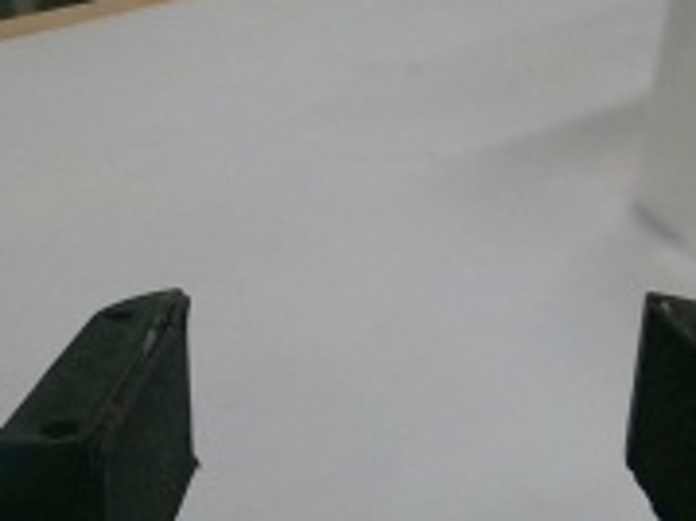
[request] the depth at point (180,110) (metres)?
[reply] 0.346 metres
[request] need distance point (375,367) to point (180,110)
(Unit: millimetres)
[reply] 159 millimetres
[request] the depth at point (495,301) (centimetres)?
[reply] 26.4 centimetres
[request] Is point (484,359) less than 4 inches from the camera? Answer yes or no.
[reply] no
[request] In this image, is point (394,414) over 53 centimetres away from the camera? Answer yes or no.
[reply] no
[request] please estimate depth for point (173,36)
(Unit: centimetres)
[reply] 39.6 centimetres
